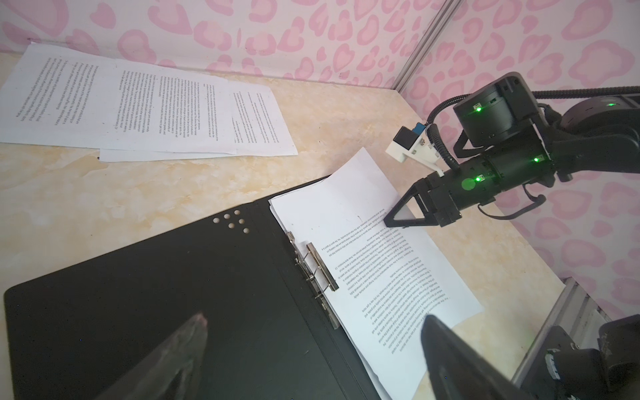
the metal spine clip at x=307, y=272 distance from fingertips = 0.220 meters
